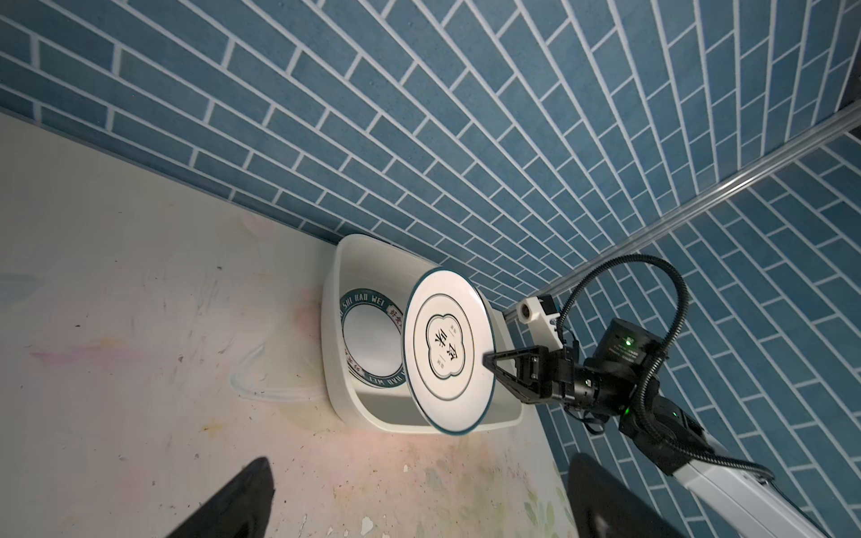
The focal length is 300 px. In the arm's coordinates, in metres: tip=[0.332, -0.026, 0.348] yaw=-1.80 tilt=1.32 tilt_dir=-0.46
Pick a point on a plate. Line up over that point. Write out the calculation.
Plate: at (446, 318)
Where the gripper would land: below the image
Gap right in the image ~ 0.152 m
Gap up in the image ~ 0.205 m
Image right, in the arm's axes = (cos(yaw), sin(yaw)) = (cos(-1.80), sin(-1.80)) = (-0.227, -0.974)
Image up, in the arm's axes = (-sin(yaw), cos(yaw)) = (0.974, -0.227)
Move = gap right * image right + gap up * image up = 0.152 * (-0.227, -0.974) + 0.205 * (0.974, -0.227) = (0.165, -0.195) m
Target = tip + move = (0.332, -0.026) + (0.165, -0.195) = (0.497, -0.221) m
Distance to move = sqrt(0.165**2 + (-0.195)**2) = 0.255 m
Already lined up (within 0.02 m)? 0.255 >= 0.02, so no
